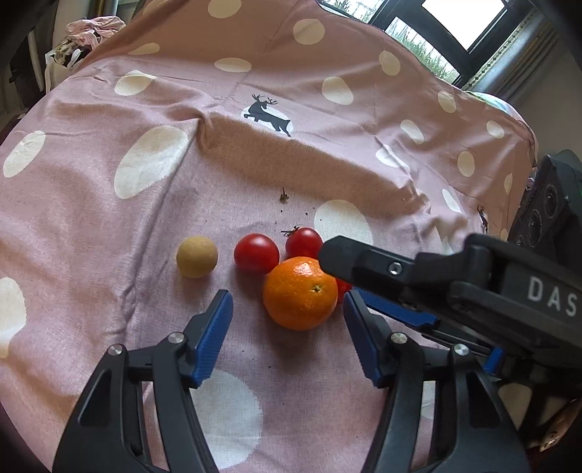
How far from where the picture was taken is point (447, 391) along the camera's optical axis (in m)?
0.049

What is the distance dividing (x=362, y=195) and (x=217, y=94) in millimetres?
224

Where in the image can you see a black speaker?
(546, 204)

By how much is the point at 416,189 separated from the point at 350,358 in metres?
0.214

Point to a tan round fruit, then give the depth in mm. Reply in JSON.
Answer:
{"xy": [196, 255], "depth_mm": 122}

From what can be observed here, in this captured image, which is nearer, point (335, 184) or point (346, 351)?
point (346, 351)

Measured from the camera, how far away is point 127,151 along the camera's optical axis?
0.139 metres

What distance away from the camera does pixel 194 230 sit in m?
0.148

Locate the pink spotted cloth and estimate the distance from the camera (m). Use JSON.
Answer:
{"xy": [182, 182], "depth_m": 0.143}

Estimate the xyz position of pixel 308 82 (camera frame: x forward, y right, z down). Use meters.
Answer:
(0.322, 0.030, -0.274)

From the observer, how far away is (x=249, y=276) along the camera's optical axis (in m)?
0.149

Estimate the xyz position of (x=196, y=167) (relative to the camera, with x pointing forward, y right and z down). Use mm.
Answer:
(161, -76, -56)

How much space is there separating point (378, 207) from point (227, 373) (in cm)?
21.6

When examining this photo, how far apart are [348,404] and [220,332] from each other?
0.109 m

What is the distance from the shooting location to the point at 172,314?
115mm

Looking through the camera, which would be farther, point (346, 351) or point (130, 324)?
point (346, 351)

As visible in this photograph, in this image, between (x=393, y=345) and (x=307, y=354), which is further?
(x=307, y=354)

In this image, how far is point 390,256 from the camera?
0.078m

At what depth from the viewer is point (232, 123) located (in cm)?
17.2

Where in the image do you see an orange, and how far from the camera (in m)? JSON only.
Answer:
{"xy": [300, 293], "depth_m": 0.117}

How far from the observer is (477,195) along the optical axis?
1.418 ft
